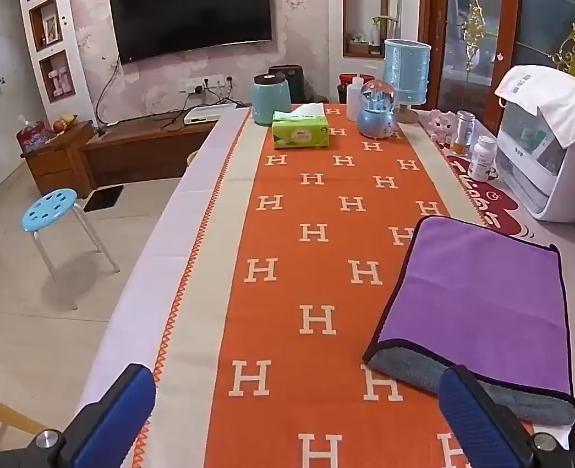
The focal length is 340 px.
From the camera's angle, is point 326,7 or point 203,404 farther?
point 326,7

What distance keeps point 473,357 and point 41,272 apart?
2142mm

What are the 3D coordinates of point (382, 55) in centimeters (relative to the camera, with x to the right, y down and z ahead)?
(62.3, -122.0, 200.1)

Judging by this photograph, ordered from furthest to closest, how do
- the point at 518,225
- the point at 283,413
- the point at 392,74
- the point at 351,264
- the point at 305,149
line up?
the point at 392,74 > the point at 305,149 > the point at 518,225 > the point at 351,264 > the point at 283,413

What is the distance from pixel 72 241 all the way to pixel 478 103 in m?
2.44

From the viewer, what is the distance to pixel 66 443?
60mm

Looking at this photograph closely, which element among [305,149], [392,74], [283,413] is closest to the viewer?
[283,413]

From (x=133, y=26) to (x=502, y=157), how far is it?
2362 millimetres

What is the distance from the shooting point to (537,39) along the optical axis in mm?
637

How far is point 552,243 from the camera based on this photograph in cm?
52.0

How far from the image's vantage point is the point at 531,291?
1.394 feet

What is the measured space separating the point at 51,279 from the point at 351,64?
2.28 metres

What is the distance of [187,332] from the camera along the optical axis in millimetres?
411

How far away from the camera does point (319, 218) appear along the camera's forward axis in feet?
1.93

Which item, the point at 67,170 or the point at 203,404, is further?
the point at 67,170

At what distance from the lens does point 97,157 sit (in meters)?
2.17

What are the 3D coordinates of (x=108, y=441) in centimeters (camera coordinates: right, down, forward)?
(-5.1, 5.6, 7.2)

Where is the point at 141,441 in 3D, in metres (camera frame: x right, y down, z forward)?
(-0.163, 0.221, 0.295)

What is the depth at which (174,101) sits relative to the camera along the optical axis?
232.1cm

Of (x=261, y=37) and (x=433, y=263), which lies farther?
(x=261, y=37)

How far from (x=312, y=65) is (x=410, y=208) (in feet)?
6.24

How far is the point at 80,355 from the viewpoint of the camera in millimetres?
1215

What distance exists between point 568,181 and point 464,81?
47.05 inches
